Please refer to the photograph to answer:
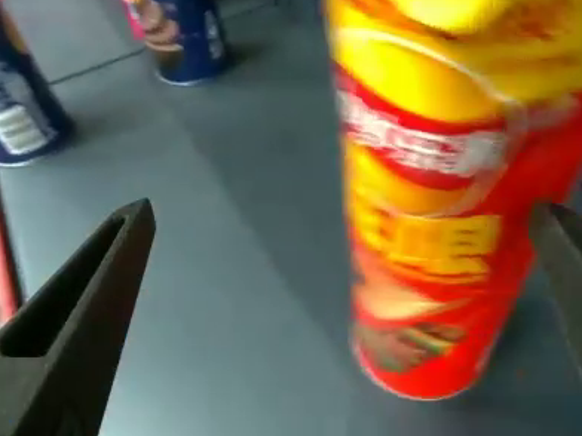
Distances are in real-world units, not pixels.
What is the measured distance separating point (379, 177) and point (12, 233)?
0.293m

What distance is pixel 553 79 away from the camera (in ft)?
0.297

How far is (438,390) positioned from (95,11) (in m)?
0.518

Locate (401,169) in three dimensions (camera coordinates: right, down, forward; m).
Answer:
(0.026, -0.011, 0.112)

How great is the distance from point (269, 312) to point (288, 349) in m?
0.025

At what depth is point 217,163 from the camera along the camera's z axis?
0.360m

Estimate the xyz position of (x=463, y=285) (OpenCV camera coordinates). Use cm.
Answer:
(5.2, 2.0, 14.6)

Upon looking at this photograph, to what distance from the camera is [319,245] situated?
30.5cm

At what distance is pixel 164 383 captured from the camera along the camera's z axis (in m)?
0.253

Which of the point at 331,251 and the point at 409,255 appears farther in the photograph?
the point at 331,251

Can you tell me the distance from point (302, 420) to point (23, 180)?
0.265 m

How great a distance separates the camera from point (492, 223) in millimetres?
124

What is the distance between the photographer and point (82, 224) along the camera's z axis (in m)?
0.329

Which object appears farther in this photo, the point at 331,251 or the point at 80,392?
the point at 331,251

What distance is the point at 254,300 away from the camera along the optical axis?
0.927 ft

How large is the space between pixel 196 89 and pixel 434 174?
343mm

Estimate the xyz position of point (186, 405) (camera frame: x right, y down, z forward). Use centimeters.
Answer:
(-5.2, 9.4, 24.5)

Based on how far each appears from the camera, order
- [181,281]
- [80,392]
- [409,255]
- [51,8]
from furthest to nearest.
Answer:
[51,8], [181,281], [409,255], [80,392]

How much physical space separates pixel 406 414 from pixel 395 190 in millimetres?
155

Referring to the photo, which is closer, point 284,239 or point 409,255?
point 409,255

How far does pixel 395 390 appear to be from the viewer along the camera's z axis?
0.225m

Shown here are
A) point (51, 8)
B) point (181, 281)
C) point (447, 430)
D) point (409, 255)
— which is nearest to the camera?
point (409, 255)

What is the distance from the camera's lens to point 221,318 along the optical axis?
0.277 metres
